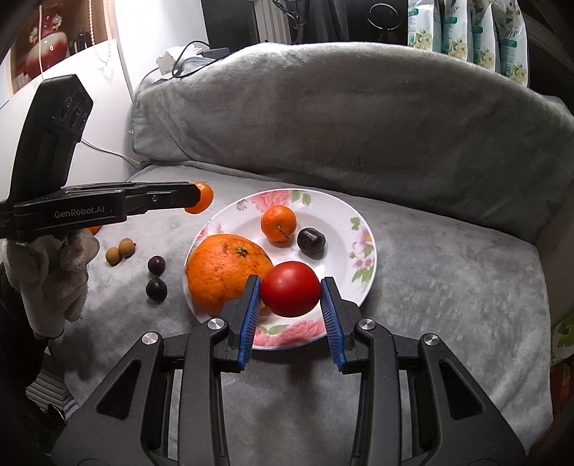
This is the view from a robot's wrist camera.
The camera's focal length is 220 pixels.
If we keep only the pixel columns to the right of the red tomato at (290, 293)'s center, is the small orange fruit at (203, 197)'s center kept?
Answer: no
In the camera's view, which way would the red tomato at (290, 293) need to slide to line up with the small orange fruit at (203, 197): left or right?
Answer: left
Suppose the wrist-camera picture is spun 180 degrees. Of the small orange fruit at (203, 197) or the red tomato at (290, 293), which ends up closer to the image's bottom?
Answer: the small orange fruit
